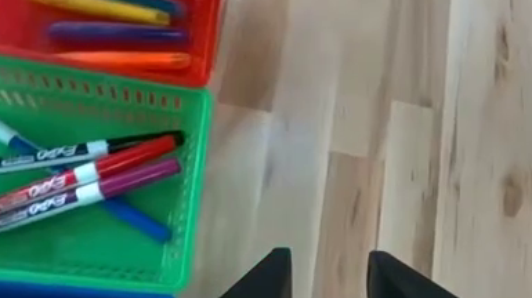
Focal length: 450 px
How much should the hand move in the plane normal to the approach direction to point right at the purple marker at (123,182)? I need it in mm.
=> You'd move 111 millimetres left and 25 millimetres down.
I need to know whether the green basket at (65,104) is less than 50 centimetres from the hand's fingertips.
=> Yes.
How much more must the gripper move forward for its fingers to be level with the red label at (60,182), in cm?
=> 14.1 centimetres forward.
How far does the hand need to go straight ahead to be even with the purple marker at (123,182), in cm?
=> 14.7 centimetres along the approach axis.
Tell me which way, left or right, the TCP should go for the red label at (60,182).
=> From what I can see, left.
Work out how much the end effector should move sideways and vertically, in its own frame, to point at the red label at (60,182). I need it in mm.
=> It's 145 millimetres left and 23 millimetres down in the gripper's frame.
